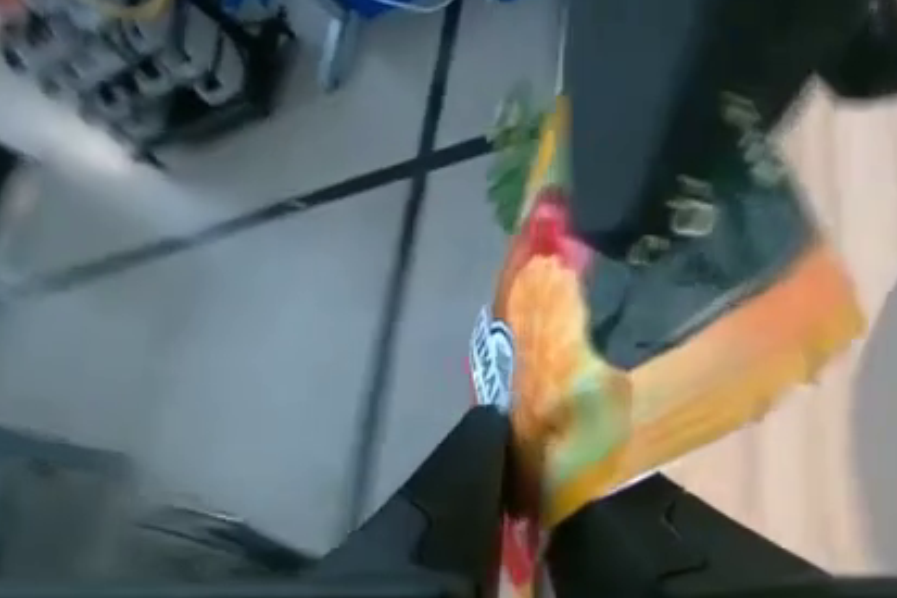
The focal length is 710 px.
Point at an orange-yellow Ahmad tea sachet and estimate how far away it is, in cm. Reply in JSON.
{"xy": [637, 353], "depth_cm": 8.4}
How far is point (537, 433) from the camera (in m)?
0.092
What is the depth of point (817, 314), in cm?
8.0
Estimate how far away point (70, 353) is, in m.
3.111
